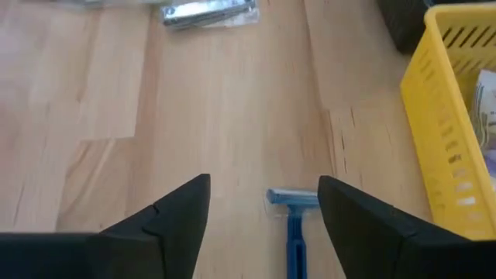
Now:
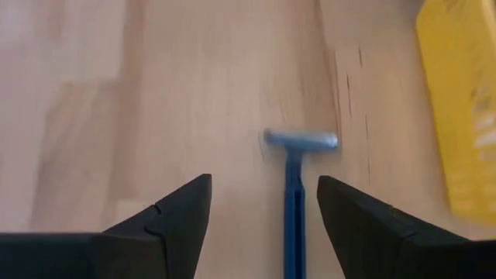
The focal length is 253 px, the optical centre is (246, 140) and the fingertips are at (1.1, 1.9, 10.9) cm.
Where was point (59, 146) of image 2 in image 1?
[77, 199]
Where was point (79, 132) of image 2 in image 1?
[96, 186]
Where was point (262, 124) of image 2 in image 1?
[265, 184]
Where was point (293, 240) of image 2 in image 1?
out of view
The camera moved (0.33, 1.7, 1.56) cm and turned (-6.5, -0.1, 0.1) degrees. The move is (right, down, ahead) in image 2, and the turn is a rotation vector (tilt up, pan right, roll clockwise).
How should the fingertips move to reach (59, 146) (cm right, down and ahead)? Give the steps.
Match in image 1: (77, 199)
Lens distortion: small
With the camera's turn undone = (77, 199) rotated by (6.5, 0.1, -0.1) degrees = (81, 170)
Shift in y = 170 − 146 = 24 px
Pixels from centre = 170 − 140 = 30 px
Depth = (focal length × move down − pixels from centre × move ahead) ÷ shift = (253 × 1.7 − 30 × 1.56) ÷ 24 = (430.1 − 46.8) ÷ 24 = 383.3 ÷ 24 = 16.0 cm
Right of the camera ≈ -12.0 cm
Down from the camera ≈ 0.4 cm
Offset = (right, down, depth) − fingertips = (-12.0, 0.4, 16.0) − (1.1, 1.9, 10.9) = (-13.1, -1.5, 5.1) cm
Is that point where the fingertips would close? no
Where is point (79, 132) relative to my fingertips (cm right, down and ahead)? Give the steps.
Match in image 1: (96, 186)
Lens distortion: small
With the camera's turn undone = (96, 186) rotated by (6.5, 0.1, -0.1) degrees = (99, 157)
Shift in y = 157 − 132 = 25 px
Pixels from centre = 157 − 140 = 17 px
Depth = (focal length × move down − pixels from centre × move ahead) ÷ shift = (253 × 1.7 − 17 × 1.56) ÷ 25 = (430.1 − 26.52) ÷ 25 = 403.58 ÷ 25 = 16.1 cm
Right of the camera = (x − centre x) × depth ÷ focal length = (79 − 246) × 16.1 ÷ 253 = -10.6 cm
Down from the camera = (y − centre y) × depth ÷ focal length = (132 − 140) × 16.1 ÷ 253 = -0.5 cm
Offset = (right, down, depth) − fingertips = (-10.6, -0.5, 16.1) − (1.1, 1.9, 10.9) = (-11.7, -2.4, 5.2) cm
Is that point where the fingertips would close? no
